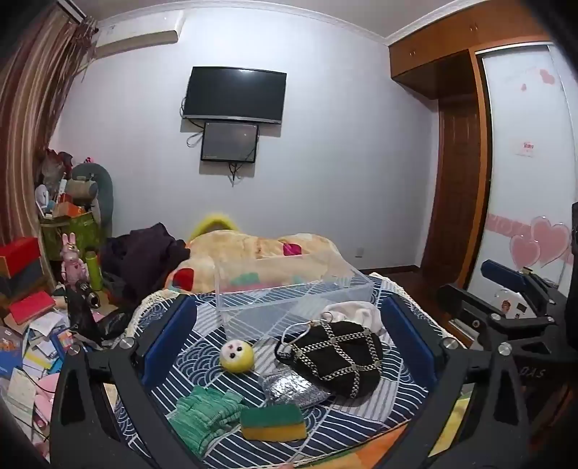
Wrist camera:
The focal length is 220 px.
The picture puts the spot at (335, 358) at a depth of 0.2 m.
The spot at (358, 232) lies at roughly 2.0 m from the camera.
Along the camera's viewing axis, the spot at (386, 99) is 1.7 m out.
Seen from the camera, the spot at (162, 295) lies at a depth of 0.4 m.
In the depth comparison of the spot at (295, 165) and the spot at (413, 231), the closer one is the spot at (295, 165).
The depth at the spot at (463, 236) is 1.6 m.
